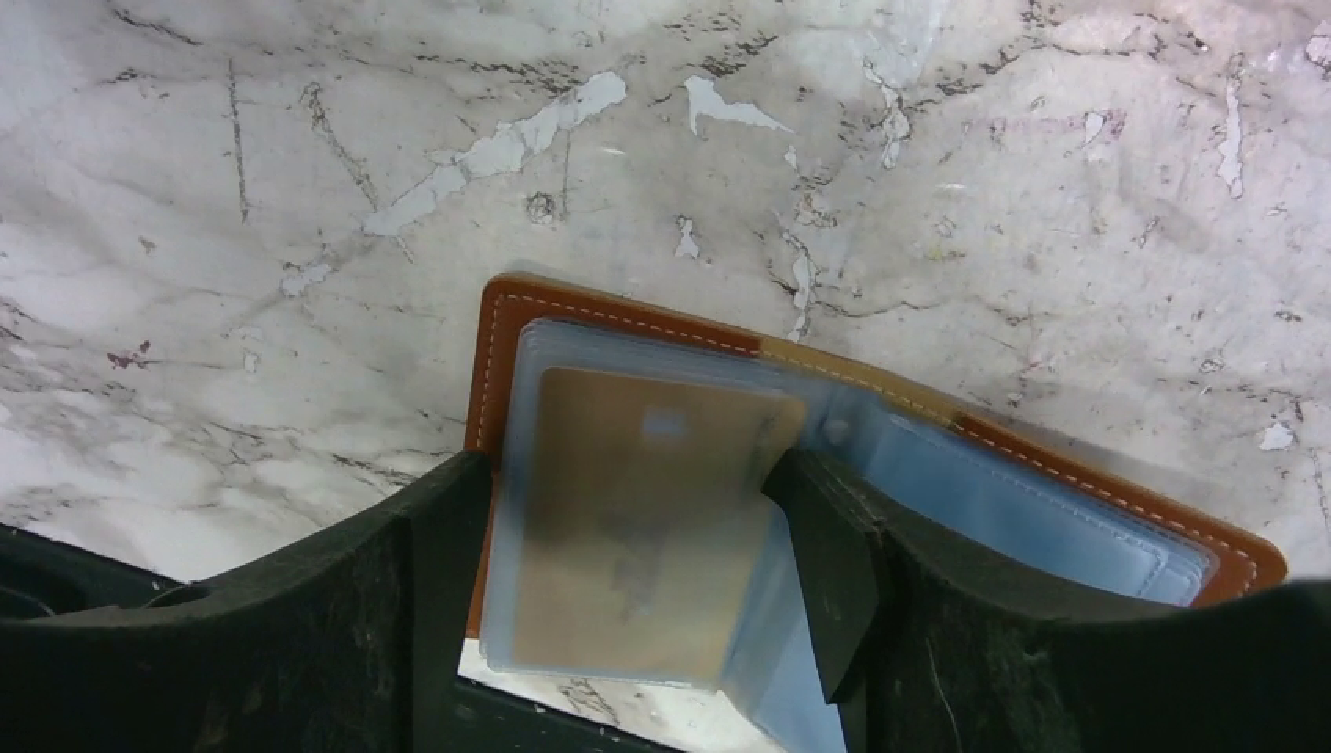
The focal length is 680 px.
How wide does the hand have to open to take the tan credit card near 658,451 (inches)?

My estimate is 2.2 inches.

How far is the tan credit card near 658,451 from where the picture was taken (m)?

About 0.147 meters.

